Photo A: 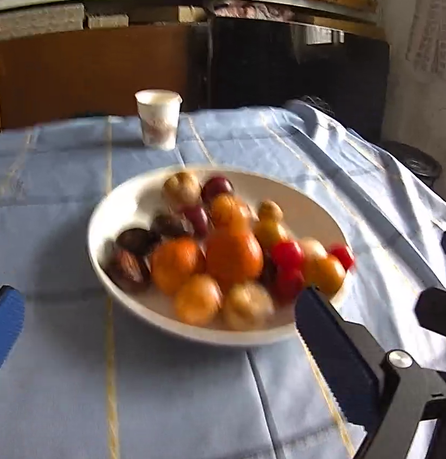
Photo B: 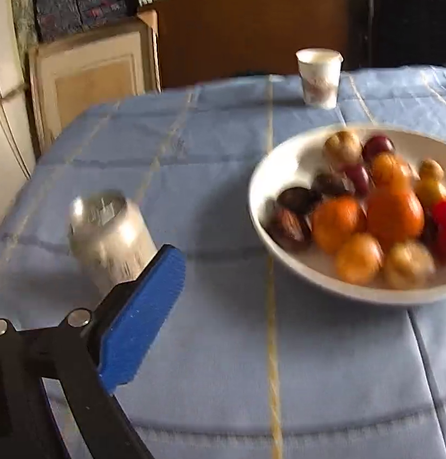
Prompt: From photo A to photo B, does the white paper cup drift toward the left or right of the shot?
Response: right

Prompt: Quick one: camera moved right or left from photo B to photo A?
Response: right

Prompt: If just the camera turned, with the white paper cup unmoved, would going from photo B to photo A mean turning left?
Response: no

